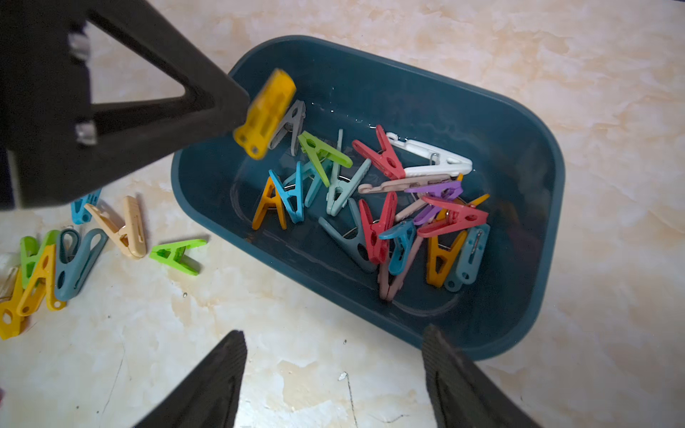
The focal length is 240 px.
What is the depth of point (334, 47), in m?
0.196
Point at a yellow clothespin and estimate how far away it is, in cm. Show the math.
Location: (253, 136)
Opposite edges: (245, 149), (291, 78)
Size in the image = sqrt((291 - 245)^2 + (149 - 78)^2) = 85 px
Physical size ≈ 5.5 cm
Depth = focal length * physical size / size in the image = 240 * 5.5 / 85 = 15.5 cm
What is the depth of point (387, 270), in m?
0.186
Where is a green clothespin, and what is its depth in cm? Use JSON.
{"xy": [167, 253], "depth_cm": 21.7}
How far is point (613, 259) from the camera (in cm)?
19.2
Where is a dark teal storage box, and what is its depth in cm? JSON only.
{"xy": [358, 90], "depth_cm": 21.5}
